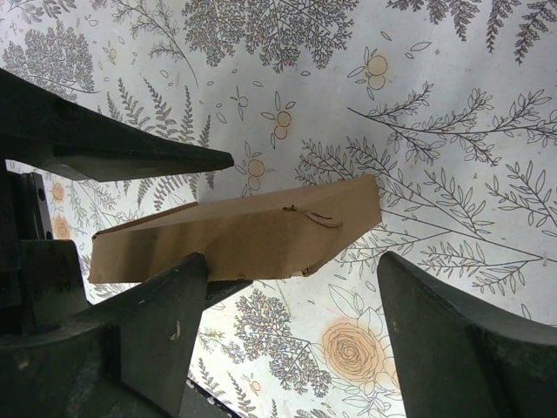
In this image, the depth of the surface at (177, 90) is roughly 10.4 inches.
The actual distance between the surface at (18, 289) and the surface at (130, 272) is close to 2.1 inches.
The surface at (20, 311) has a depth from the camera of 5.3 inches.
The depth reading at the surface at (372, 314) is 8.4 inches.
